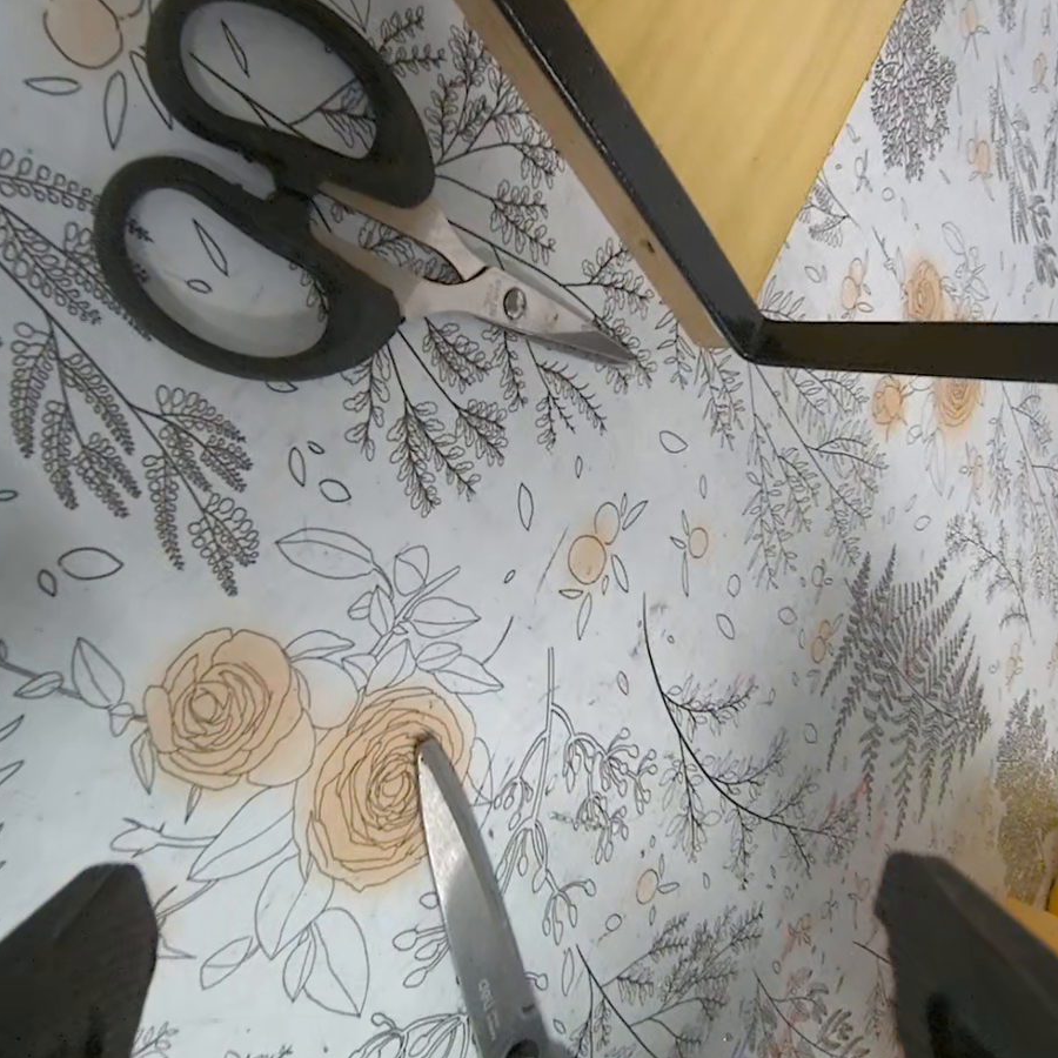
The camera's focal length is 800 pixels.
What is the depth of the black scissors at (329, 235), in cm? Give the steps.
Physical span ≈ 5.6 cm
Opposite edges: (186, 356), (429, 152)
Span in pixels = sqrt((429 - 186)^2 + (356 - 152)^2) = 317 px
Depth = focal length * physical span / span in pixels = 800 * 5.6 / 317 = 14.1 cm
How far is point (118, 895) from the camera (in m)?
0.092
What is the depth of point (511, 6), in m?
0.146
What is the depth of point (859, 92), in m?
0.224
